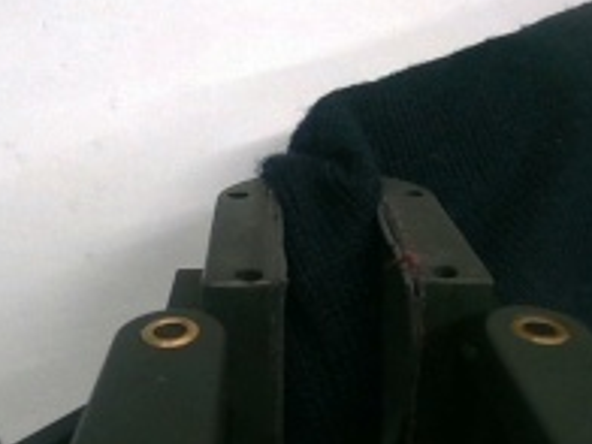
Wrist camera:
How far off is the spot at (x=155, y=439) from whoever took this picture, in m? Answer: About 0.058m
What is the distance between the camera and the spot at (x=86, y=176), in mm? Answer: About 121mm
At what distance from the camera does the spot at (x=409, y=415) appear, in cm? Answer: About 8.3cm
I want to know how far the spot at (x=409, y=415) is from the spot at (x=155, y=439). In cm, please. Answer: About 3.7cm
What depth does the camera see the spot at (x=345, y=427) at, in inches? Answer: About 3.5in
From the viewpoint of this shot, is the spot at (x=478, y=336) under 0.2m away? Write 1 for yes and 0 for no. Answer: 1
